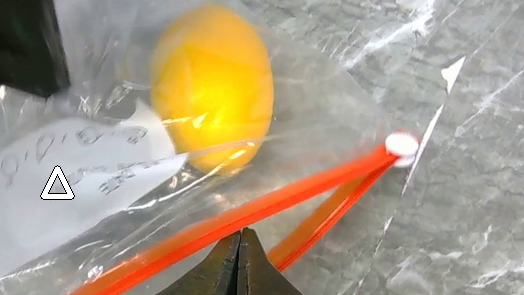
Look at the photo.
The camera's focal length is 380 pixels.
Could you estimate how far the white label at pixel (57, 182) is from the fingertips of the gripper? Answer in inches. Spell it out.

Five inches

